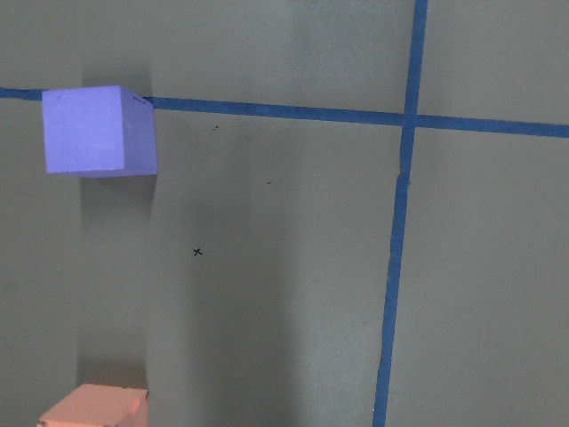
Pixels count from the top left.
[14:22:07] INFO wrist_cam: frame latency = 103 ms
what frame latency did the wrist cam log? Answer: The wrist cam logged a frame latency of 103 ms.
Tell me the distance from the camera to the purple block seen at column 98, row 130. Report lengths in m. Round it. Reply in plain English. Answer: 0.29 metres from the camera.
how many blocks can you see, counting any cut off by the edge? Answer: Two blocks
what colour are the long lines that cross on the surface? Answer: The lines are blue.
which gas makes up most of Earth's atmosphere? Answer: Nitrogen makes up most of Earth's atmosphere.
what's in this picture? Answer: A view of a grey surface with crossing lines on it, a couple of blocks on the left side and a few small dark marks.
